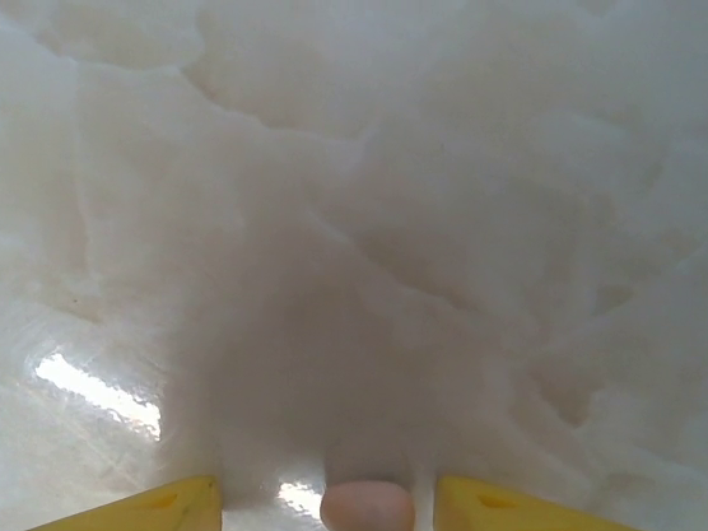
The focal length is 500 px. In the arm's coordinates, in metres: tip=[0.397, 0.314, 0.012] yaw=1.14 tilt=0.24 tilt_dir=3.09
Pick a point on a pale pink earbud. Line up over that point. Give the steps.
Pale pink earbud: at (368, 515)
Spot straight below the gripper: (328, 500)
Offset right in the picture ≈ 0.008 m
Offset up in the picture ≈ 0.000 m
Picture right, in the arm's axes = (cos(yaw), sin(yaw)) = (cos(1.14), sin(1.14)) = (0.418, 0.909)
Picture up, in the arm's axes = (-sin(yaw), cos(yaw)) = (-0.909, 0.418)
Move = offset right · picture right + offset up · picture up = 0.008 · (0.418, 0.909) + 0.000 · (-0.909, 0.418) = (0.003, 0.007) m
Target = tip + move = (0.397, 0.314) + (0.003, 0.007) = (0.400, 0.321) m
Length of the move = √(0.003² + 0.007²) = 0.008 m
Lined up before moving (within 0.02 m)? 0.008 < 0.02, so yes
